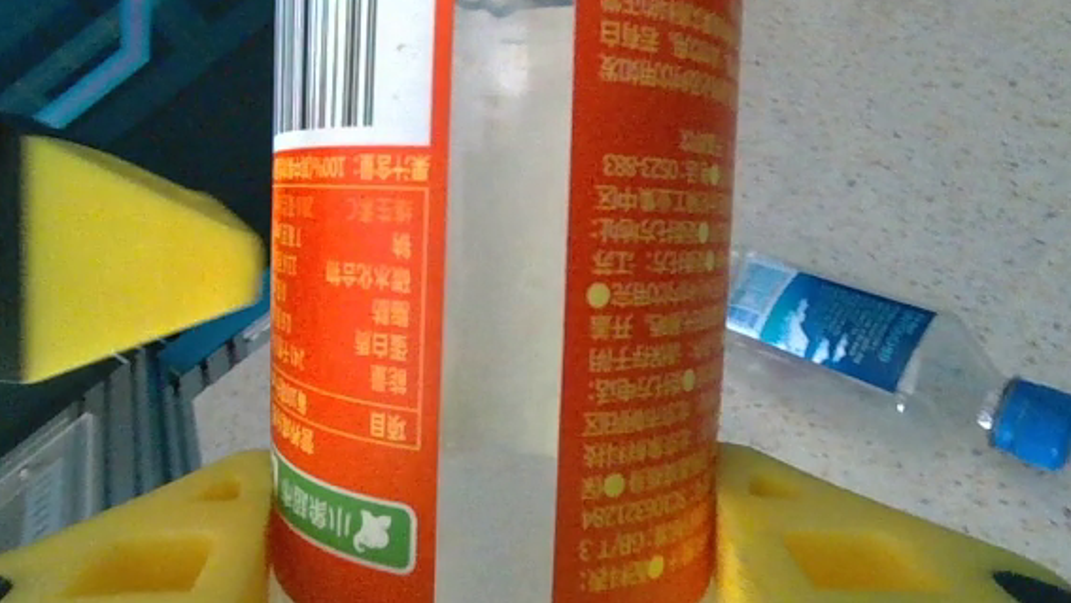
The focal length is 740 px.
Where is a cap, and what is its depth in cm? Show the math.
Location: (1037, 420)
Endpoints: (1024, 460), (1048, 388)
Apparent span = sqrt((1048 - 1024)^2 + (460 - 388)^2) = 76 px
Real span ≈ 2.9 cm
Depth = focal length * real span / apparent span = 740 * 2.9 / 76 = 28.2 cm
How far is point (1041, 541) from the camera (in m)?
0.284
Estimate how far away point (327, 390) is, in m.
0.072
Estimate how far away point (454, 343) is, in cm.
6.8
